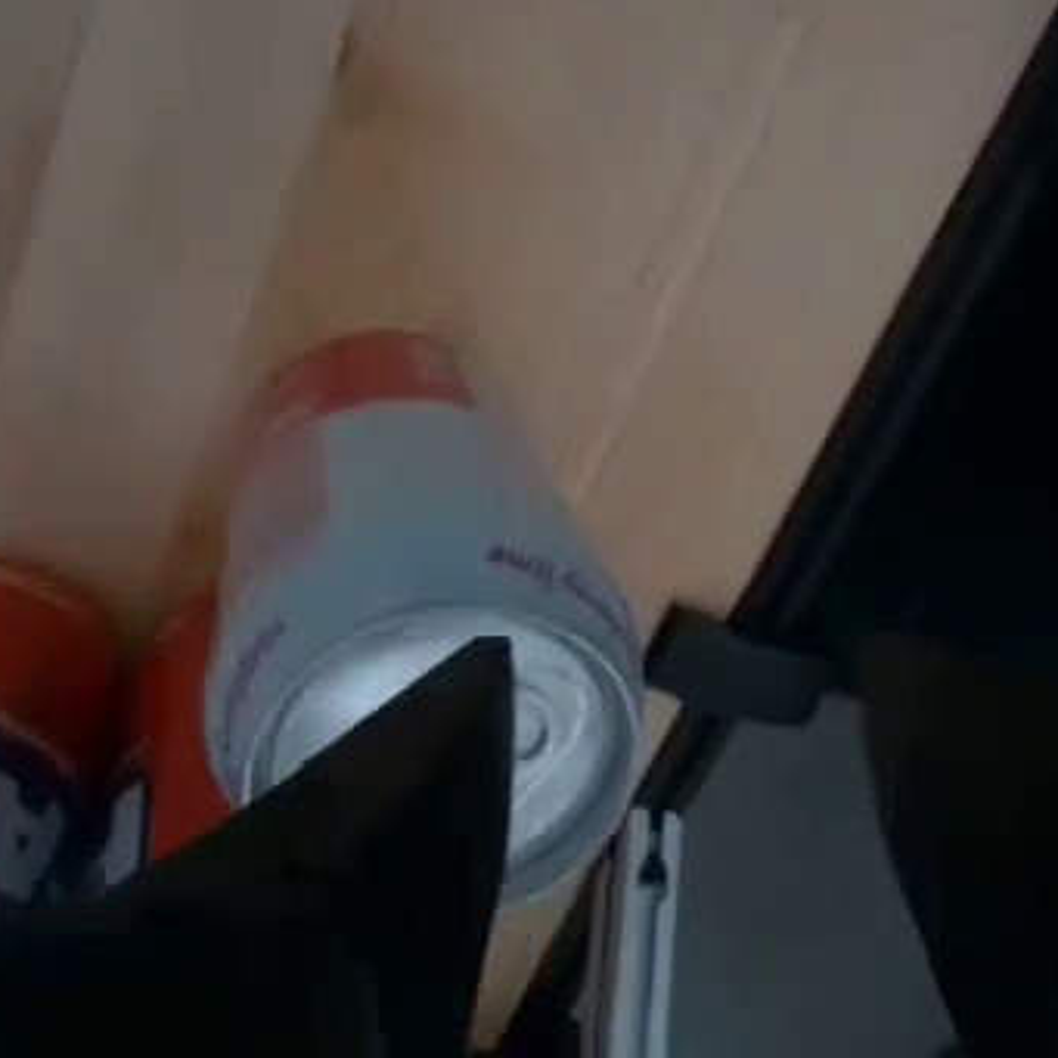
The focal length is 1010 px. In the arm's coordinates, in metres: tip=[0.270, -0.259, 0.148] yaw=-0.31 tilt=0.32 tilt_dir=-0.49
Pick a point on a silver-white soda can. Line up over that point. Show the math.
Silver-white soda can: pixel (398, 640)
Spot straight below the gripper: (555, 523)
Error right in the image ≈ -0.027 m
Error up in the image ≈ -0.004 m
Image right, in the arm's axes = (cos(yaw), sin(yaw)) = (cos(-0.31), sin(-0.31)) = (0.952, -0.305)
Image up, in the arm's axes = (-sin(yaw), cos(yaw)) = (0.305, 0.952)
Move = error right × image right + error up × image up = -0.027 × (0.952, -0.305) + (-0.004) × (0.305, 0.952) = (-0.027, 0.004) m
New position = tip + move = (0.270, -0.259) + (-0.027, 0.004) = (0.243, -0.255) m
Length of the move = √((-0.027)² + 0.004²) = 0.027 m
Lined up before moving (within 0.02 m)? 0.027 ≥ 0.02, so no
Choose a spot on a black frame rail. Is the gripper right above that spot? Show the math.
Black frame rail: pixel (839, 488)
Spot straight below the gripper: (555, 523)
Error right in the image ≈ 0.111 m
Error up in the image ≈ -0.045 m, ignoring height (the point only appears above the landing spot because of the viewpoint)
Image right, in the arm's axes = (cos(yaw), sin(yaw)) = (cos(-0.31), sin(-0.31)) = (0.952, -0.305)
Image up, in the arm's axes = (-sin(yaw), cos(yaw)) = (0.305, 0.952)
Move = error right × image right + error up × image up = 0.111 × (0.952, -0.305) + (-0.045) × (0.305, 0.952) = (0.092, -0.077) m
New position = tip + move = (0.270, -0.259) + (0.092, -0.077) = (0.362, -0.336) m
Length of the move = √(0.092² + (-0.077)²) = 0.120 m
Lined up (within 0.02 m)? 0.120 ≥ 0.02, so no
